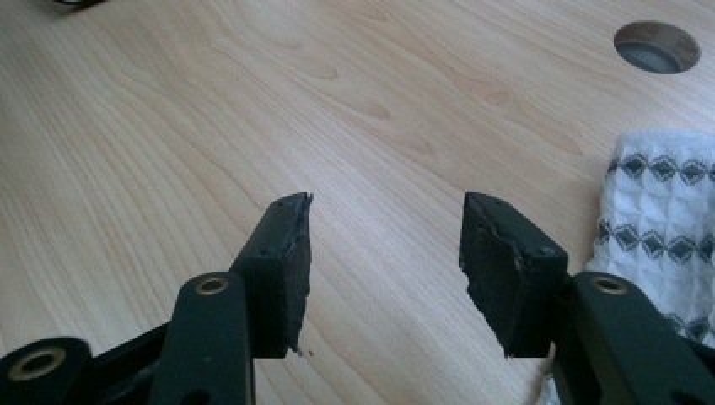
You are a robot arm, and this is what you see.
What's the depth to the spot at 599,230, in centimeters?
17.1 cm
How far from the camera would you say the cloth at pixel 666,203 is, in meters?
0.161 m
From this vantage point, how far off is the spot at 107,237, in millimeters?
205 mm
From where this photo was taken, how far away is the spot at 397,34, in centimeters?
26.1 cm
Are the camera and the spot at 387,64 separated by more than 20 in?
No
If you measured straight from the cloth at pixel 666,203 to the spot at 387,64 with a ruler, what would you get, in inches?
6.8 in
